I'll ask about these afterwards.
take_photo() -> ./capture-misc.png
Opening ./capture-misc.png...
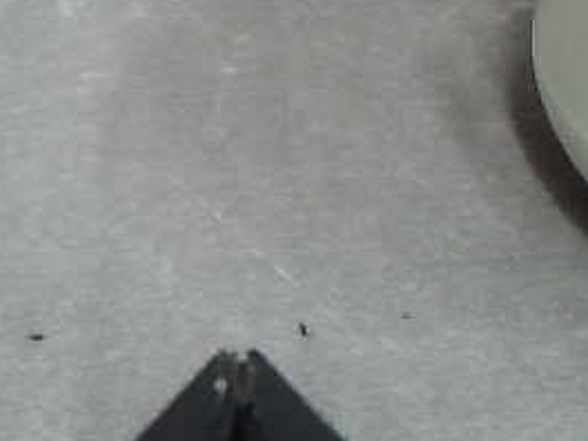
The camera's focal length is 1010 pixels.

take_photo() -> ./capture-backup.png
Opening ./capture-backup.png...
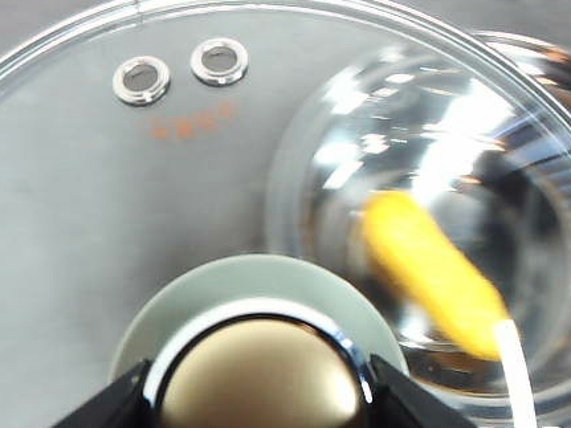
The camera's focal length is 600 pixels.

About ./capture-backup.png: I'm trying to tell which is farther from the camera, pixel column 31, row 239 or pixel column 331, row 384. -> Pixel column 31, row 239
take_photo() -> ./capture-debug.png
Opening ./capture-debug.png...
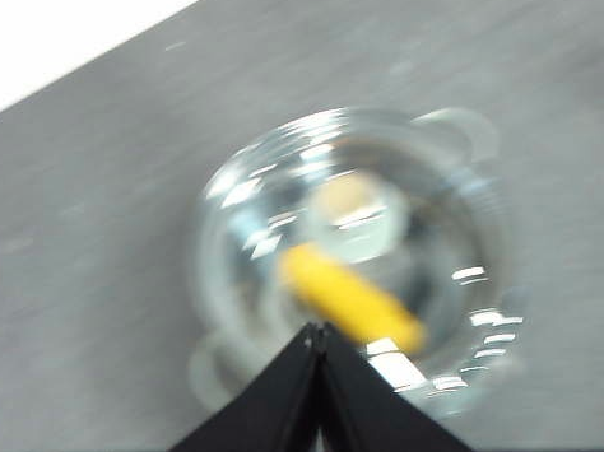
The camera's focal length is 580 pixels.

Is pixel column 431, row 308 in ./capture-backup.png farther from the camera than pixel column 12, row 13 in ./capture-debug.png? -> Nope
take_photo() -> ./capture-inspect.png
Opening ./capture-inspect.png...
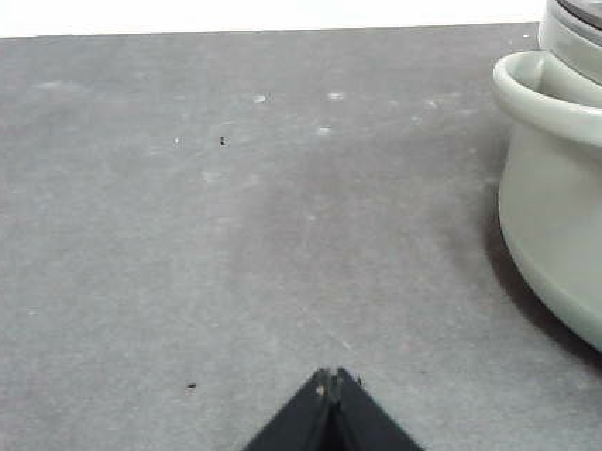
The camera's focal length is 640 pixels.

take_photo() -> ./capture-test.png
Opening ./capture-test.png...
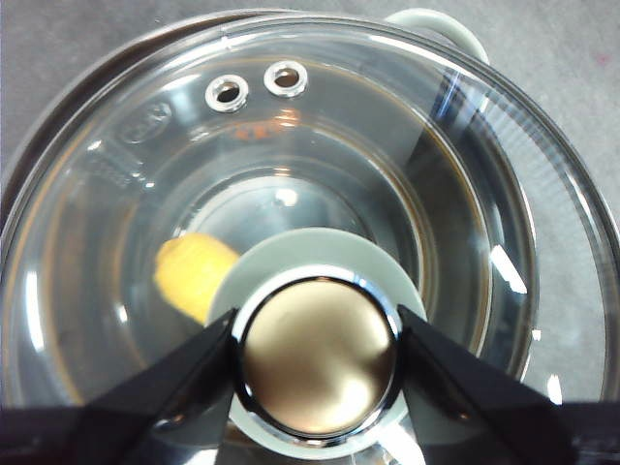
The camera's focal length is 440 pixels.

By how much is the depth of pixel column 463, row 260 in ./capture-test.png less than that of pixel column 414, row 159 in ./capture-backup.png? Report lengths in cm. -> 20.9 cm
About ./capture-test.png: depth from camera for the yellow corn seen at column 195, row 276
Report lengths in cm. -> About 23.6 cm
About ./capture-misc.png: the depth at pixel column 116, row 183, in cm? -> About 32.8 cm
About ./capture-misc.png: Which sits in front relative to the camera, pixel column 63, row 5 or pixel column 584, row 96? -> Pixel column 584, row 96
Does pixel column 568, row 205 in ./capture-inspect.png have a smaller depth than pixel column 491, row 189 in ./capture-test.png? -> Nope
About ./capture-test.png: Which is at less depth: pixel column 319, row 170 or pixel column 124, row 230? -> Pixel column 124, row 230
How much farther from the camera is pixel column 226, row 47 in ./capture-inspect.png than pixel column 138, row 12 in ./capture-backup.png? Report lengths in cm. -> 43.3 cm
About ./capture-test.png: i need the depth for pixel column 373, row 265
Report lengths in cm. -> About 12.6 cm
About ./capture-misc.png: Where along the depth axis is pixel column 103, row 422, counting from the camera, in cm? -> About 25.3 cm
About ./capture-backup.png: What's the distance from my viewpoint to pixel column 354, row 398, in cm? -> About 11.1 cm
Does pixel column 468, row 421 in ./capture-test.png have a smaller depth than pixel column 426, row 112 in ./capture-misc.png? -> Yep
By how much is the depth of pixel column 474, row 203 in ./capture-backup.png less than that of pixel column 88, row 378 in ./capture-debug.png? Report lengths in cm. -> 12.2 cm
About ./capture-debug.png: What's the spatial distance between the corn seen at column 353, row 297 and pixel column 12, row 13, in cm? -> About 53.1 cm
